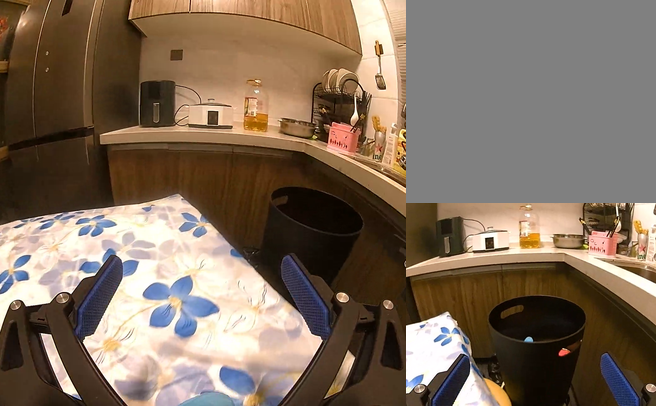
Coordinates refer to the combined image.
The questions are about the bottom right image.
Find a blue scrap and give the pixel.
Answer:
(528, 339)

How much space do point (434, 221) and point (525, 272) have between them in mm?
1007

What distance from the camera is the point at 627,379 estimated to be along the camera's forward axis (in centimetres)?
7.2

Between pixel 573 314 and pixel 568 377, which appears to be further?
pixel 573 314

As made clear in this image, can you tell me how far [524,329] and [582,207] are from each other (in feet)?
4.24

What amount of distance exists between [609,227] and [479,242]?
895 millimetres

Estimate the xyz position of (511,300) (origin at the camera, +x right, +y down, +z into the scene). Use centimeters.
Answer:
(-5.3, -1.1, 44.4)

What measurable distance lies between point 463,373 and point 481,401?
0.19 m

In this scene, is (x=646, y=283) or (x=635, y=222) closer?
(x=646, y=283)

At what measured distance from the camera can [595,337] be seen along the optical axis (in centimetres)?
55.1

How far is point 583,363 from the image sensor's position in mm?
678

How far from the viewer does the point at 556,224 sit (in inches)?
49.71

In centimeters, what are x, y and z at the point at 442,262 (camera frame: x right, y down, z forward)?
(-48.9, -23.8, 77.3)

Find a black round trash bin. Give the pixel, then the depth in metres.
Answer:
(537, 353), 0.272 metres

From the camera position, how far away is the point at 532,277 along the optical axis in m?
0.88

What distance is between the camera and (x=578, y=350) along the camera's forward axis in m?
0.33

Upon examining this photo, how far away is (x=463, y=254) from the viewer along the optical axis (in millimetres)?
1040

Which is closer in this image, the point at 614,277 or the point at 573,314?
the point at 614,277

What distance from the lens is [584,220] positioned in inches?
48.90

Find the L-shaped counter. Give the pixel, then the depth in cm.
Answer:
(630,279), 32.1 cm

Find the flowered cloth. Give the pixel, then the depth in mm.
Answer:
[431, 367], 292 mm
